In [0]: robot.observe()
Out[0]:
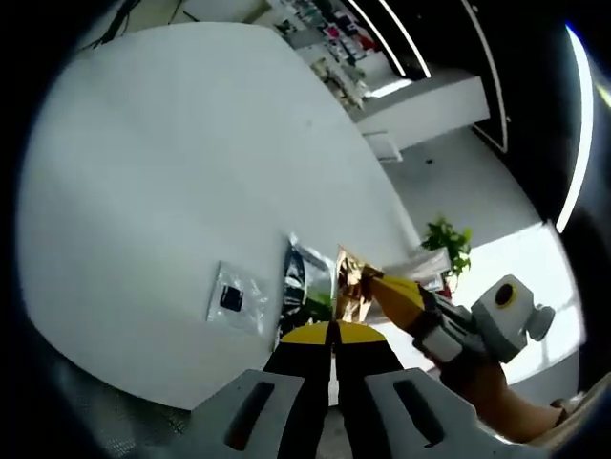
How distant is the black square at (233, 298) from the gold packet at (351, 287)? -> About 11.7 centimeters apart.
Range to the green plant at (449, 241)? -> 93.4 centimeters from the camera.
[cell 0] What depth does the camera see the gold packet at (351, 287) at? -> Looks like 14.3 centimeters.
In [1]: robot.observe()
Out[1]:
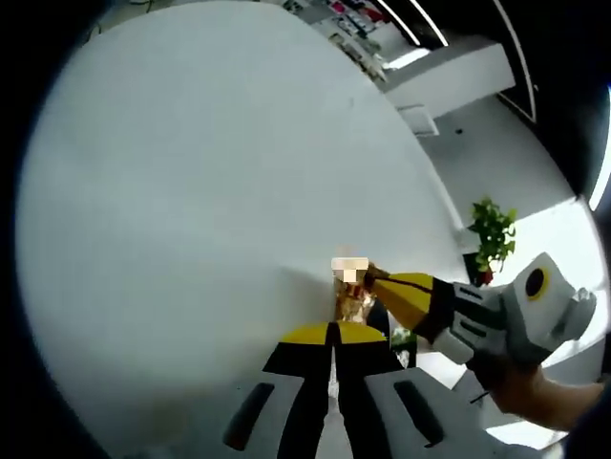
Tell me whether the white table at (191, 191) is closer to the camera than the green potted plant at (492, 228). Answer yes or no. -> yes
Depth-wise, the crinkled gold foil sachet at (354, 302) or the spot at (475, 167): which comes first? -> The crinkled gold foil sachet at (354, 302) is nearer the lens.
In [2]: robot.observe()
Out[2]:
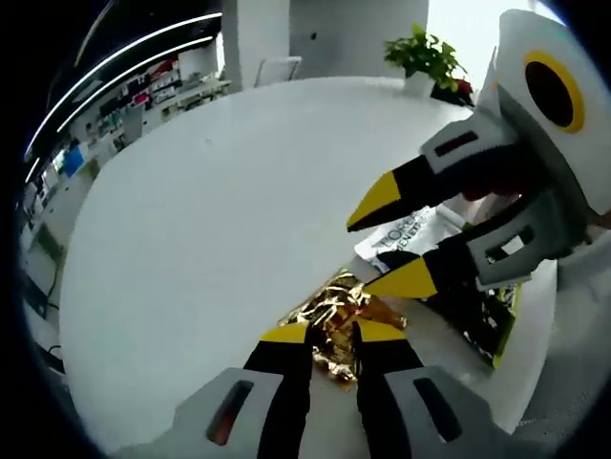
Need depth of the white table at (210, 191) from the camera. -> The depth is 21.3 centimeters.
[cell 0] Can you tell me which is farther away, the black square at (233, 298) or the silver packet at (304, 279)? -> I'd go with the silver packet.
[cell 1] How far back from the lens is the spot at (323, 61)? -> Somewhere near 36.0 centimeters.
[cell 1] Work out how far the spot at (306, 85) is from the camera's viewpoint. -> Estimated at 25.0 centimeters.
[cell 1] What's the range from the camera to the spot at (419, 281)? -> I'd estimate 14.7 centimeters.
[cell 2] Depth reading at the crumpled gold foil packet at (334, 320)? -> It's about 12.5 centimeters away.
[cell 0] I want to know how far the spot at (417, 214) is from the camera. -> Roughly 259.1 centimeters from the viewpoint.
